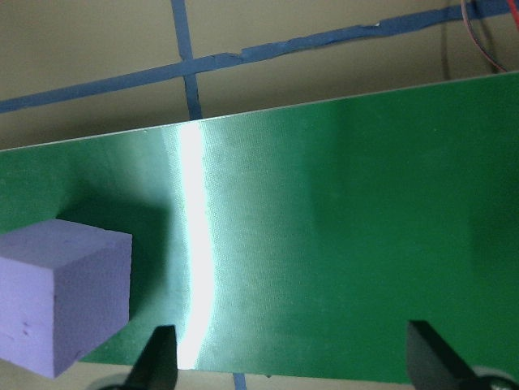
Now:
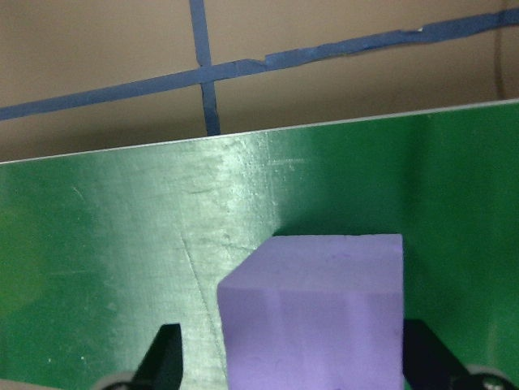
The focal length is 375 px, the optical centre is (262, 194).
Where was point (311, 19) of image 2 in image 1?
[282, 16]
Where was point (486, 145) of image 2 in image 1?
[424, 121]
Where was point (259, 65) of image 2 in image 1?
[236, 58]
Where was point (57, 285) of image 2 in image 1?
hidden
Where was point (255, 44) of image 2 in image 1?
[232, 39]
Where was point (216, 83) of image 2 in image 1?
[197, 75]
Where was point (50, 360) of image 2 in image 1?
hidden
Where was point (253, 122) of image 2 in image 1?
[232, 110]
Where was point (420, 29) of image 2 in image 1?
[377, 24]
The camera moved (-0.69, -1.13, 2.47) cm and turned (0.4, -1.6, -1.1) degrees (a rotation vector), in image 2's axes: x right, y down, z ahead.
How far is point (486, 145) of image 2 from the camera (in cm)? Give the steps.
Match in image 1: (424, 121)
Lens distortion: small
With the camera's turn undone = (424, 121) rotated by (-0.4, 1.6, 1.1) degrees = (438, 126)
Disparity in x = 438 − 486 = -48 px
Pixels from centre = 438 − 262 = 176 px
Depth = (focal length × move right − pixels from centre × move ahead) / disparity = (375 × (-0.69) − 176 × 2.47) / (-48) = (-258.75 − 434.72) / (-48) = -693.47 / (-48) = 14.4 cm
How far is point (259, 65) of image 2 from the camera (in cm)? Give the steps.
Match in image 1: (236, 58)
Lens distortion: small
With the camera's turn undone = (236, 58) rotated by (-0.4, 1.6, 1.1) degrees = (249, 61)
Disparity in x = 249 − 259 = -10 px
Pixels from centre = 249 − 262 = -13 px
Depth = (focal length × move right − pixels from centre × move ahead) / disparity = (375 × (-0.69) − (-13) × 2.47) / (-10) = (-258.75 − (-32.11)) / (-10) = -226.64 / (-10) = 22.7 cm
